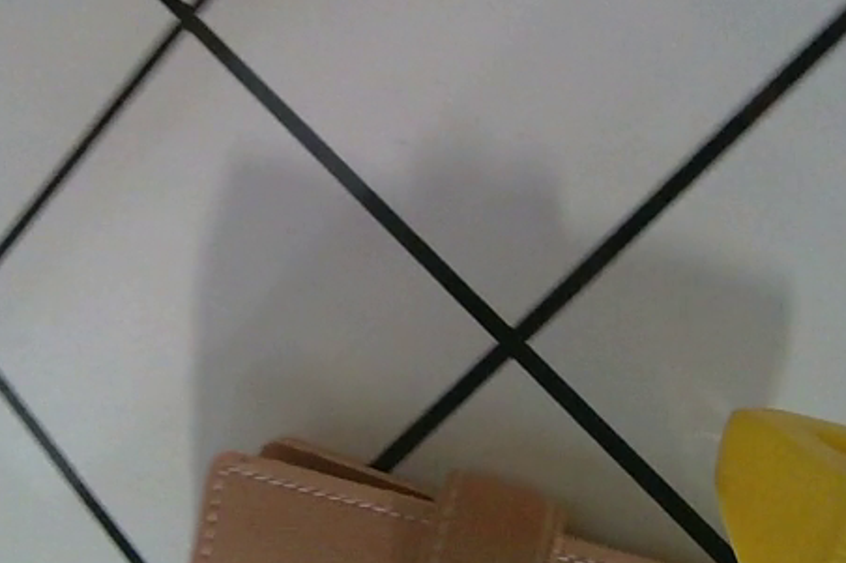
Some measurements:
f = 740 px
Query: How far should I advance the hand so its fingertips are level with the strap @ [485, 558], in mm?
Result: 16 millimeters
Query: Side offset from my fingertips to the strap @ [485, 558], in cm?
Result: 2.4 centimeters right
